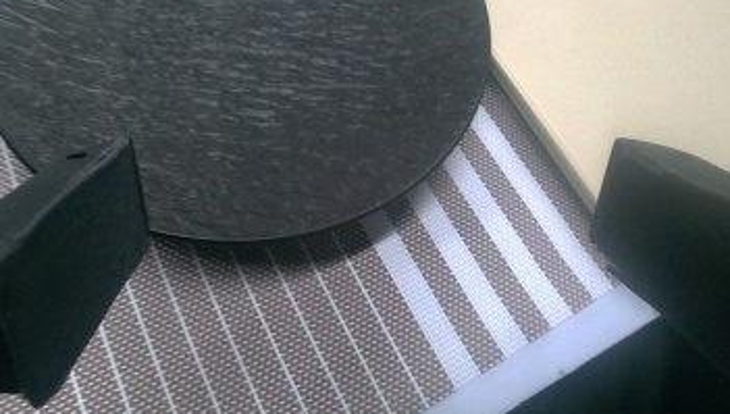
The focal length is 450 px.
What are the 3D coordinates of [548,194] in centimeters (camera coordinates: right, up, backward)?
(7.9, 0.6, -19.9)

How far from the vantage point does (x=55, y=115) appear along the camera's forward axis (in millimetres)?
162

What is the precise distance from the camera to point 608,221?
8.8 cm

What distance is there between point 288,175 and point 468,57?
93 mm

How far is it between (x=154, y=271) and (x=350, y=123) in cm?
9.3

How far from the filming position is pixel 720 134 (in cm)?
22.7

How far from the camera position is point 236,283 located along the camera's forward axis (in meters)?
0.16

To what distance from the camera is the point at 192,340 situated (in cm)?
15.4

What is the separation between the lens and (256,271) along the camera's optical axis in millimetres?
167

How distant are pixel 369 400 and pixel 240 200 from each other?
0.271 feet

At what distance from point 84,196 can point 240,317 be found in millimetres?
103

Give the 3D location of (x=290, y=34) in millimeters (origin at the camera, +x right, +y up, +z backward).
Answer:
(-34, 77, -199)

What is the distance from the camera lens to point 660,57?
0.24 m

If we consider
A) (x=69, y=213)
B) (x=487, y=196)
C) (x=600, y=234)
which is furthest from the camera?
(x=487, y=196)

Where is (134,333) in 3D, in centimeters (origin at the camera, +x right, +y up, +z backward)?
(-8.0, -4.4, -15.2)

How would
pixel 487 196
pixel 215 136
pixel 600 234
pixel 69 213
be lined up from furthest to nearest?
pixel 487 196 → pixel 215 136 → pixel 600 234 → pixel 69 213

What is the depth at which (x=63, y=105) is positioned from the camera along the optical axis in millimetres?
165

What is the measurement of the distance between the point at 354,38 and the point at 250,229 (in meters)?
0.10

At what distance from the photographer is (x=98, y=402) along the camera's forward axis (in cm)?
14.3

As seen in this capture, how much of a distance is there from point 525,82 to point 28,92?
213 millimetres

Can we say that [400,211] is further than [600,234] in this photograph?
Yes

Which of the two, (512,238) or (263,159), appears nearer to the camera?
(263,159)

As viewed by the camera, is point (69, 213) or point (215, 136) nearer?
point (69, 213)
